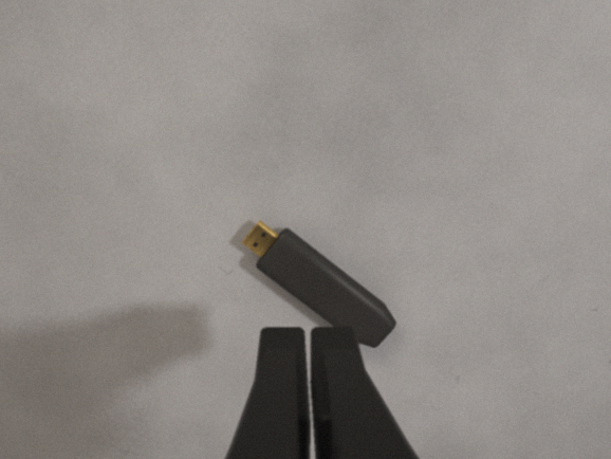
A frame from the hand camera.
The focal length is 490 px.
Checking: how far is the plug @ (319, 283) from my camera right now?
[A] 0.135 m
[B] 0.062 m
A
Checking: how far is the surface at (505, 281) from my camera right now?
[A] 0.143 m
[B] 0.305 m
A
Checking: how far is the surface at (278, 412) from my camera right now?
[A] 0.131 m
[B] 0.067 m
B
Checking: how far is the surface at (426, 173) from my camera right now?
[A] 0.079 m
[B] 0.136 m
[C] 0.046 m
B
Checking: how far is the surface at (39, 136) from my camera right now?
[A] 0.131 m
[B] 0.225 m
A
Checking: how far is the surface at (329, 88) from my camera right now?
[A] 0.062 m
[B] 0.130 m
B
